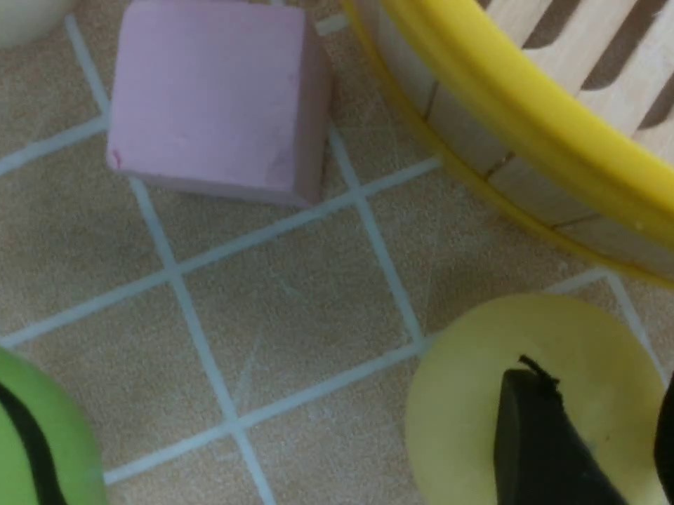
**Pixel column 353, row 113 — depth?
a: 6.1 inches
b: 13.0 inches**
a

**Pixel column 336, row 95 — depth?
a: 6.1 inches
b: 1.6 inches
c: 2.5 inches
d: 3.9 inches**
a

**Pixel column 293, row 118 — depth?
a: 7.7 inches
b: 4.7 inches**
b

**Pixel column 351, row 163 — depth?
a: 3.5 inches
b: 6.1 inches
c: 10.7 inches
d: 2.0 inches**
b

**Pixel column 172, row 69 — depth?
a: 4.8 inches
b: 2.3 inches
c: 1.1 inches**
a

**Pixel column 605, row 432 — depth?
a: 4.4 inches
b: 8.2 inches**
a

